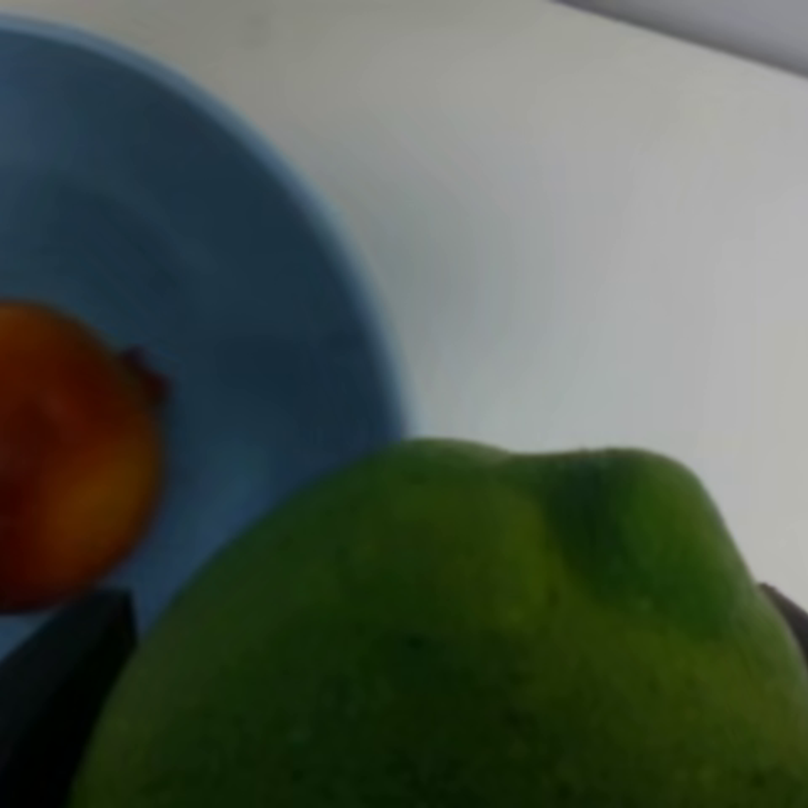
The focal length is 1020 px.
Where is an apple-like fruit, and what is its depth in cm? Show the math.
Pixel: (14, 436)
Edges: (12, 302), (12, 610)
Span in the image = 610 − 302 = 308 px
Real span ≈ 6.8 cm
Depth = focal length × real span ÷ span in the image = 1020 × 6.8 ÷ 308 = 22.5 cm
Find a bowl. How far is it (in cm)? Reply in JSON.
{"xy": [133, 209], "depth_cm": 25.8}
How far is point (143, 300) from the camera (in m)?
0.266
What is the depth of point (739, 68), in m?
0.287
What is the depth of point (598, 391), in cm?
28.1
